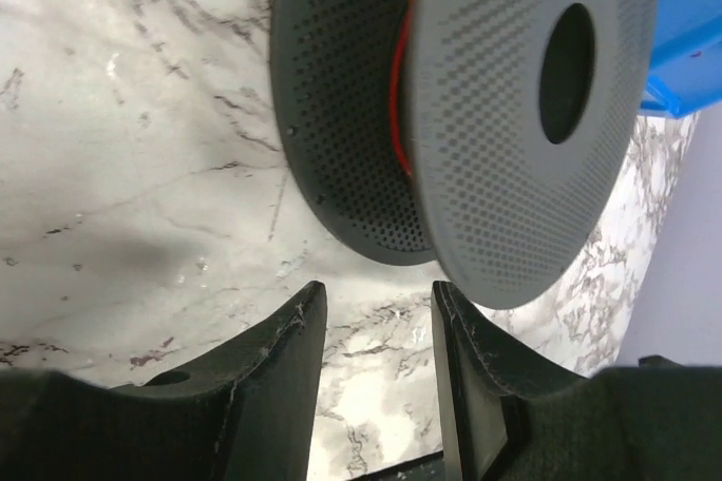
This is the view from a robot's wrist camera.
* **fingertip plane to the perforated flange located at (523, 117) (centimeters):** 5.3
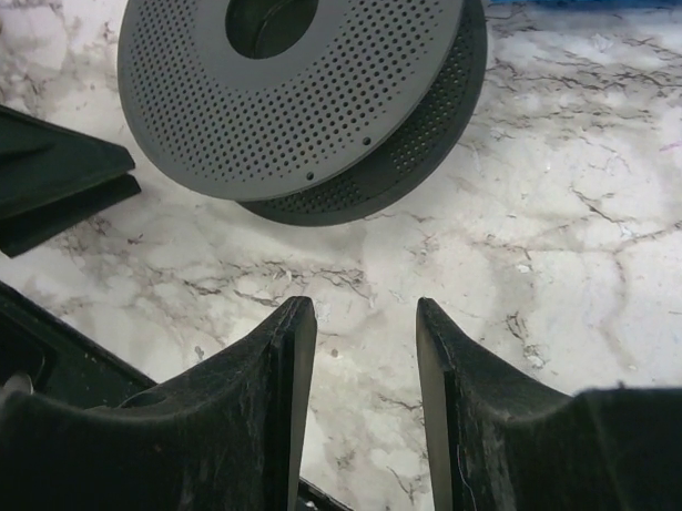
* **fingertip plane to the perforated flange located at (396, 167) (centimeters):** 11.2
